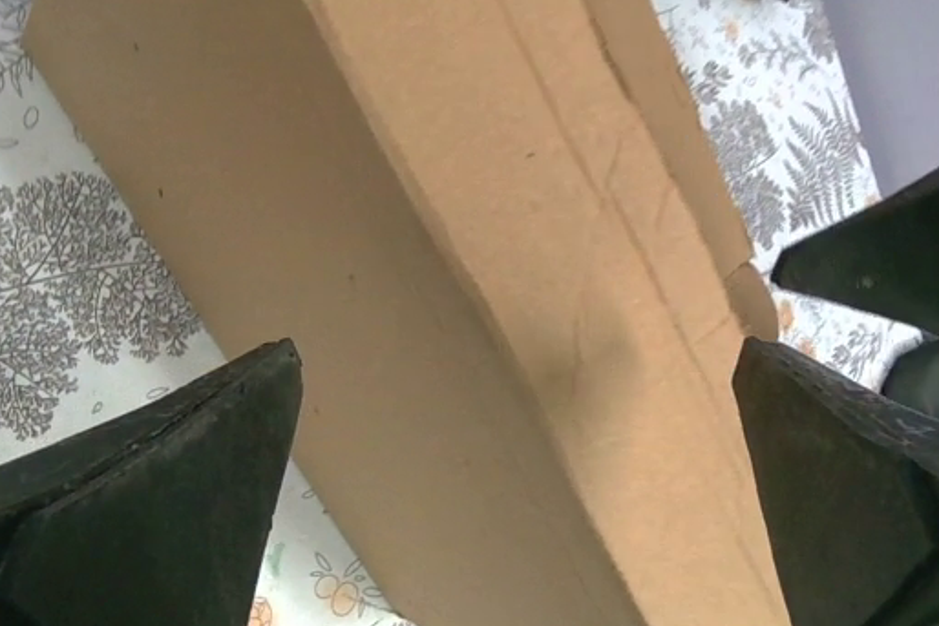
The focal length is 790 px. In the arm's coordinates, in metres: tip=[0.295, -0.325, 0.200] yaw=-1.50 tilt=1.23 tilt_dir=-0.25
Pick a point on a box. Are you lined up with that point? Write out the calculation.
Box: pixel (348, 46)
Where the gripper would land, going straight down: (505, 360)
Error right in the picture ≈ -0.040 m
Error up in the picture ≈ 0.051 m
Picture right, in the arm's axes = (cos(yaw), sin(yaw)) = (cos(-1.50), sin(-1.50)) = (0.071, -0.997)
Picture up, in the arm's axes = (-sin(yaw), cos(yaw)) = (0.997, 0.071)
Move = error right * picture right + error up * picture up = -0.040 * (0.071, -0.997) + 0.051 * (0.997, 0.071) = (0.048, 0.044) m
New position = tip + move = (0.295, -0.325) + (0.048, 0.044) = (0.343, -0.281) m
Length of the move = sqrt(0.048^2 + 0.044^2) = 0.065 m
Lined up (within 0.02 m)? 0.065 >= 0.02, so no
